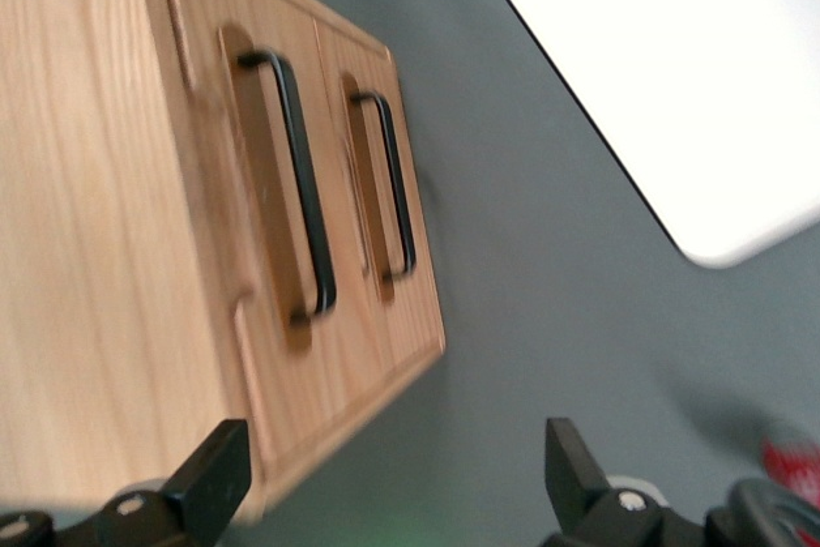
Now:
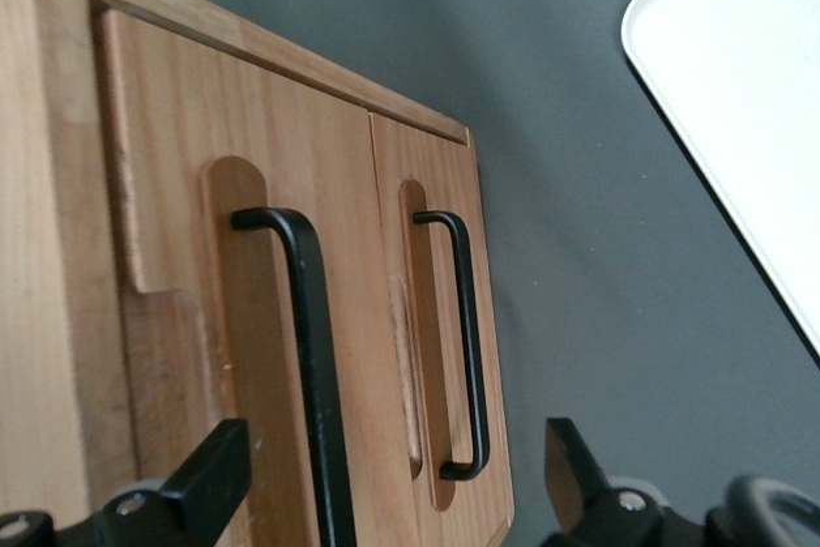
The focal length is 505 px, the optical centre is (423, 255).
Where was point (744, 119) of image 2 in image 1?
[579, 25]
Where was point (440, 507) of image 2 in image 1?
[384, 302]
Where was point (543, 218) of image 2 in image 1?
[449, 114]
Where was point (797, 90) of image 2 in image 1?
[610, 2]
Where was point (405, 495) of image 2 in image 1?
[359, 279]
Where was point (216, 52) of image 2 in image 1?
out of view
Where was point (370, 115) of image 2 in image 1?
[313, 21]
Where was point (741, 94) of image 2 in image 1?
[575, 7]
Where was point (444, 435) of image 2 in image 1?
[384, 256]
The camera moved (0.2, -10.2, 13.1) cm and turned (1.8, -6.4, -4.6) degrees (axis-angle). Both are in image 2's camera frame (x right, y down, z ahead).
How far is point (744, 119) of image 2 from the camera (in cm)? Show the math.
Same point in image 1: (579, 25)
Lens distortion: small
Without the rotation = (579, 25) rotated by (-1.8, 6.4, 4.6) degrees = (659, 50)
Disparity in x = 659 - 744 = -85 px
Pixels from centre = 659 - 423 = 236 px
Depth = (focal length * move right - pixels from centre * move ahead) / disparity = (505 * 0.2 - 236 * 13.1) / (-85) = (101 - 3091.6) / (-85) = -2990.6 / (-85) = 35.2 cm
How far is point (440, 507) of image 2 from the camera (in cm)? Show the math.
Same point in image 1: (384, 302)
Lens distortion: small
Without the rotation = (384, 302) rotated by (-1.8, 6.4, 4.6) degrees = (436, 317)
Disparity in y = 317 - 507 = -190 px
Pixels from centre = 317 - 255 = 62 px
Depth = (focal length * move down - pixels from centre * move ahead) / disparity = (505 * (-10.2) - 62 * 13.1) / (-190) = (-5151 - 812.2) / (-190) = -5963.2 / (-190) = 31.4 cm
